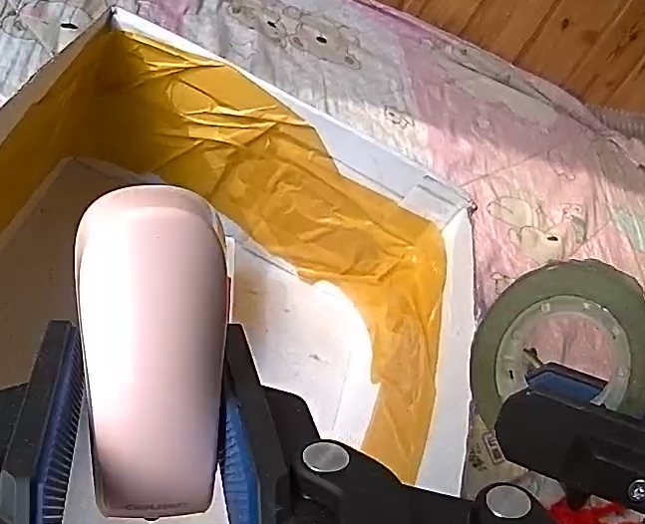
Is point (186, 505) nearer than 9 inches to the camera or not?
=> yes
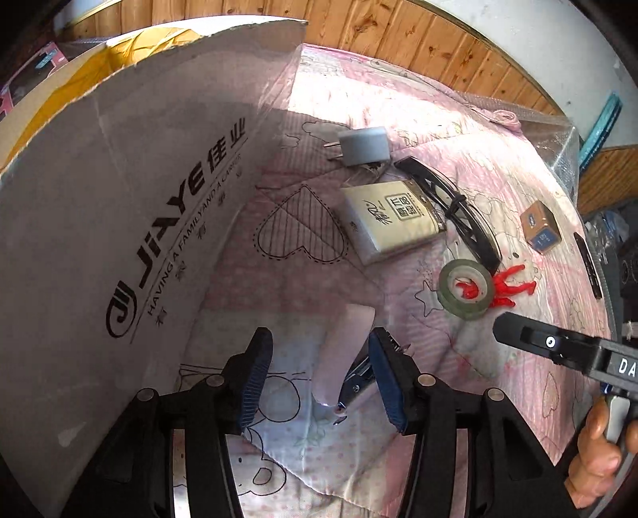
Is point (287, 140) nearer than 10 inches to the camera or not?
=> yes
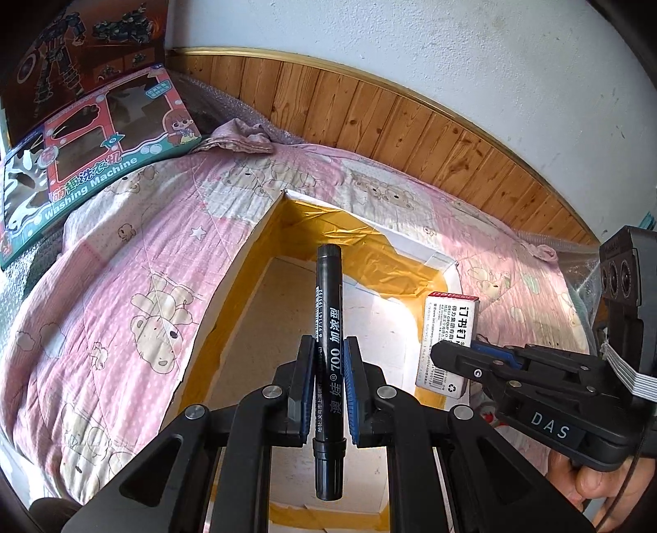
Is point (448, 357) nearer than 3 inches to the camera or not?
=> no
